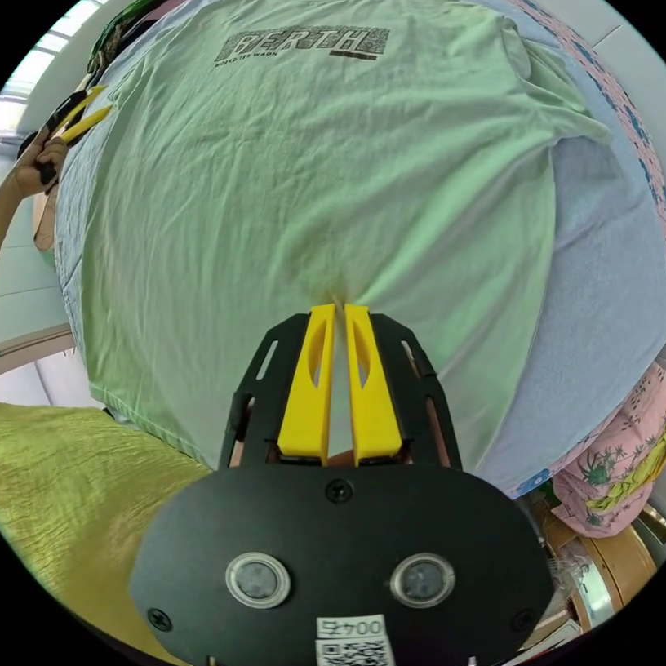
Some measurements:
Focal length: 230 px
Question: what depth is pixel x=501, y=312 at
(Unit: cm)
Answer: 16.6 cm

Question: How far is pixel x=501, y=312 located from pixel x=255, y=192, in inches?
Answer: 9.7 in

